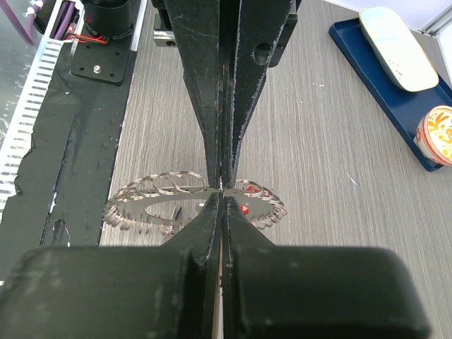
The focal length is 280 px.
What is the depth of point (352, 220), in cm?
43.5
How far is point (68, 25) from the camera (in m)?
0.409
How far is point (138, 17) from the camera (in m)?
0.449
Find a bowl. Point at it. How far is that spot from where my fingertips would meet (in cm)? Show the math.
Where the fingertips would meet: at (221, 202), depth ≈ 14.9 cm
Bowl: at (435, 123), depth ≈ 52.8 cm
Ahead = object depth − fingertip depth = 52.8 − 14.9 = 37.9 cm
Right of the fingertips ≈ 40.5 cm
Down from the fingertips ≈ -10.5 cm
Total distance = √(ahead² + right² + down²) = √(37.9² + 40.5² + (-10.5)²) = 56.5 cm
